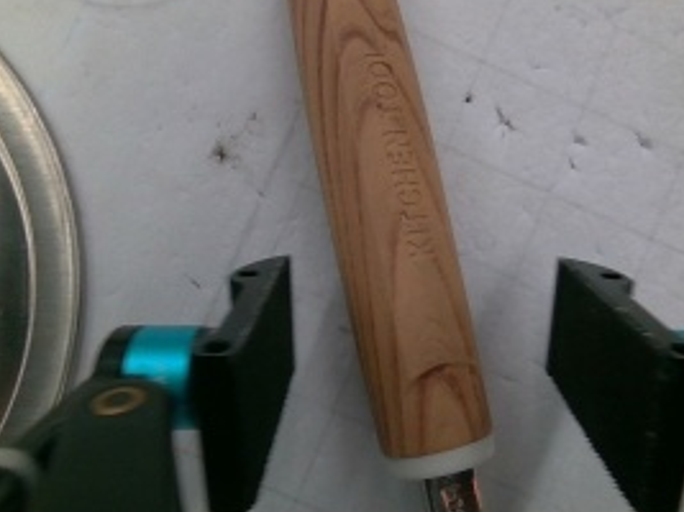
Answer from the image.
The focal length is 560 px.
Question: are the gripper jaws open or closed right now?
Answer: The jaws are open.

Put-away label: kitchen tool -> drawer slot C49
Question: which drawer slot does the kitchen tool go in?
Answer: It goes in drawer slot C49.

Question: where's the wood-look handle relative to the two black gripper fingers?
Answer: It's lying on the white surface between the two fingers.

Question: distance camera point 313,308
Answer in a sentence.
Answer: It's roughly 0.115 m from the lens.

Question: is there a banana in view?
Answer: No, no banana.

